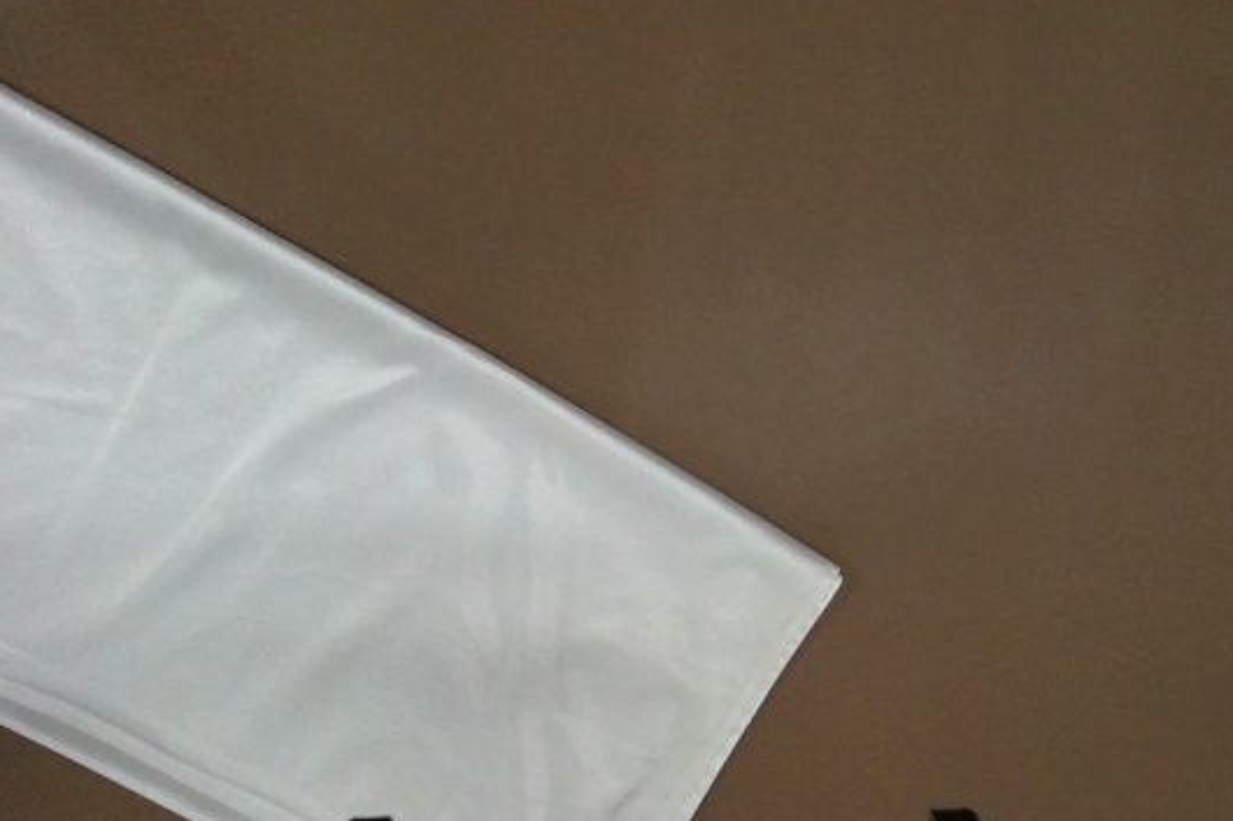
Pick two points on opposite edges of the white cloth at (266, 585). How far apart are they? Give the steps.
Real span ≈ 35.6 cm
Opposite edges: (149, 797), (416, 317)
Span in the image = √((416 − 149)² + (797 − 317)²) = 549 px
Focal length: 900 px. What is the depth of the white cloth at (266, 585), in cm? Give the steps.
Depth = focal length × real span ÷ span in the image = 900 × 35.6 ÷ 549 = 58.4 cm
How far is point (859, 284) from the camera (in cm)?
59.2
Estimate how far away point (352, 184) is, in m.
0.570
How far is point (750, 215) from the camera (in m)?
0.585
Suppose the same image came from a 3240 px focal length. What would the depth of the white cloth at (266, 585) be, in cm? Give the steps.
Depth = focal length × real span ÷ span in the image = 3240 × 35.6 ÷ 549 = 210.1 cm
